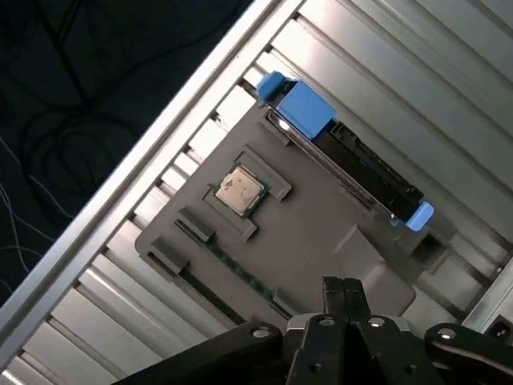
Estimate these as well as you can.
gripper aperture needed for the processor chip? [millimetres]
35 mm
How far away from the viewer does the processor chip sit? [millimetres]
351 mm
